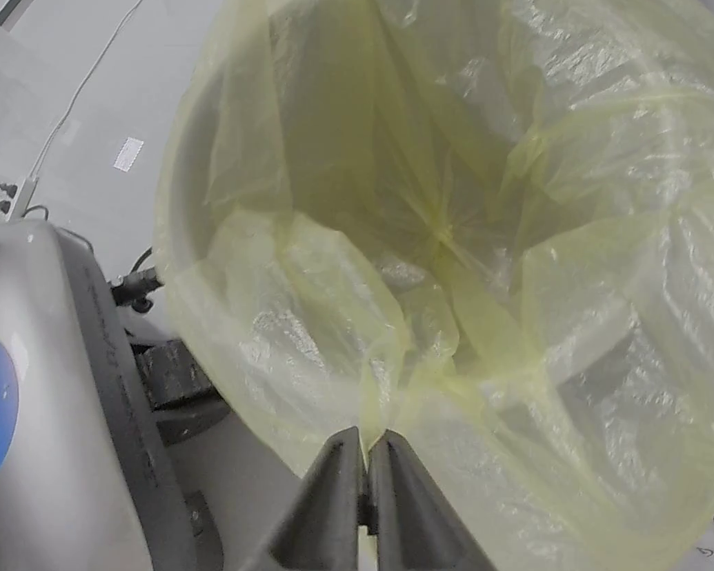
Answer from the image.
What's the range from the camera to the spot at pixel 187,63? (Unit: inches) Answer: 22.1
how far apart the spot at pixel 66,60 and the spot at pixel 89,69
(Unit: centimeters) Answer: 26.0
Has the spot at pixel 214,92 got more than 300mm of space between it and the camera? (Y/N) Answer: N.
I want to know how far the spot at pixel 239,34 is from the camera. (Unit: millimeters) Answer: 147
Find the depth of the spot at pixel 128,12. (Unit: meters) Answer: 0.733
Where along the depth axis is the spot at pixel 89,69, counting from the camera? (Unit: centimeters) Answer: 70.8
